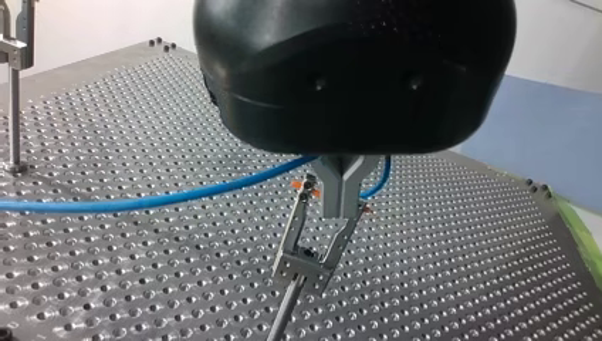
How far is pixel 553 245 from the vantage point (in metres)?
0.64

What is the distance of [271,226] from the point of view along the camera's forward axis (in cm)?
45.9

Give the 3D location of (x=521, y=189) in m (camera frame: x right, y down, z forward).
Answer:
(0.400, 0.018, 0.800)

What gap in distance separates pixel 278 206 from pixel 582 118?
0.98m

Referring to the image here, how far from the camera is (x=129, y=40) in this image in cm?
136.6

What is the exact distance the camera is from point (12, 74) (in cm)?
36.4

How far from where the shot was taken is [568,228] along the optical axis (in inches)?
27.98

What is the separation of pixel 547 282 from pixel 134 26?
129.6 cm

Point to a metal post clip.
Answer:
(305, 263)

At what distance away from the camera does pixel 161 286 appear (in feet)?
1.13

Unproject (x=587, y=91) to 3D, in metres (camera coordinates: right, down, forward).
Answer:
(0.766, -0.240, 1.173)

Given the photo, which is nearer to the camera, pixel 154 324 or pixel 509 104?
pixel 154 324

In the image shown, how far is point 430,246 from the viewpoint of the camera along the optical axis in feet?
1.72

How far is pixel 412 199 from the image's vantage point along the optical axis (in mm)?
615

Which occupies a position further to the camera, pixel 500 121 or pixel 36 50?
pixel 36 50

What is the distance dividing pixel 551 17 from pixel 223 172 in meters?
1.07

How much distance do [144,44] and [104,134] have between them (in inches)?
14.57
